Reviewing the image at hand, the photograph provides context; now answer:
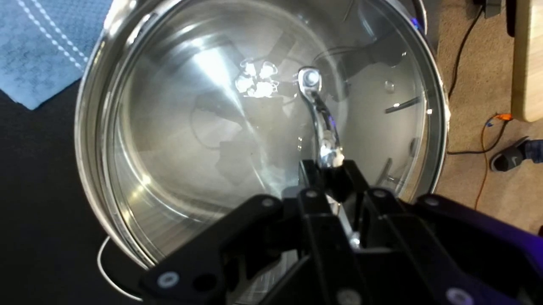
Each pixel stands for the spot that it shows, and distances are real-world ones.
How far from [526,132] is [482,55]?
56.1 cm

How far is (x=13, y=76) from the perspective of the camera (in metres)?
0.247

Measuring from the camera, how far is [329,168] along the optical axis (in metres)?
0.163

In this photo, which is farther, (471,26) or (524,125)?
(524,125)

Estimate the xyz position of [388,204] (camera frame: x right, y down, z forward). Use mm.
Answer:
(44, 20, 120)

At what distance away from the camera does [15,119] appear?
10.12 inches

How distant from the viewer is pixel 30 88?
0.829ft

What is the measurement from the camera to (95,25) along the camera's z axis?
0.253 meters

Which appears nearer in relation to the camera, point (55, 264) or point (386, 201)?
point (386, 201)

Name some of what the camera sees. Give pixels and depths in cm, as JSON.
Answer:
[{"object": "folded blue cloth", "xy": [46, 55], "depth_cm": 25.0}]

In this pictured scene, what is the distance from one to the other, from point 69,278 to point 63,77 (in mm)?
198

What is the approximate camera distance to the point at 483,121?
1.484 metres

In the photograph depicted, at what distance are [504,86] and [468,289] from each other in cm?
176.4

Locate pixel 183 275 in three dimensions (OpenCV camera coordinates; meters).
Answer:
(-0.024, 0.033, 0.084)

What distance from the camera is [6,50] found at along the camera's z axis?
0.792 feet

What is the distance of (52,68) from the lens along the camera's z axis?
253mm

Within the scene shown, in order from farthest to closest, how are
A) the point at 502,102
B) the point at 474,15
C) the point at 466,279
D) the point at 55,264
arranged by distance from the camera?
the point at 502,102 > the point at 474,15 > the point at 55,264 > the point at 466,279

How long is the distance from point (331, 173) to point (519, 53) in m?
0.408
